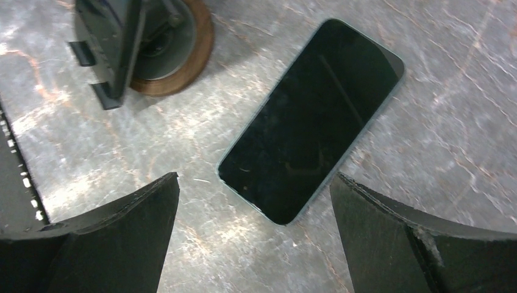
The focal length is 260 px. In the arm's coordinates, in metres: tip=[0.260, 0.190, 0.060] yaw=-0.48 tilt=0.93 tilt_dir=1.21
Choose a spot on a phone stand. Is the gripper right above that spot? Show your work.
Phone stand: at (160, 36)
Spot straight below the gripper: (264, 172)
Gap right in the image ≈ -0.081 m
Gap up in the image ≈ 0.106 m
Image right, in the arm's axes = (cos(yaw), sin(yaw)) = (cos(-0.48), sin(-0.48)) = (0.887, -0.462)
Image up, in the arm's axes = (-sin(yaw), cos(yaw)) = (0.462, 0.887)
Move = gap right × image right + gap up × image up = -0.081 × (0.887, -0.462) + 0.106 × (0.462, 0.887) = (-0.023, 0.131) m
Goal = tip + move = (0.260, 0.190) + (-0.023, 0.131) = (0.237, 0.321) m
Distance to move = √((-0.023)² + 0.131²) = 0.133 m
Lined up (within 0.02 m)? 0.133 ≥ 0.02, so no
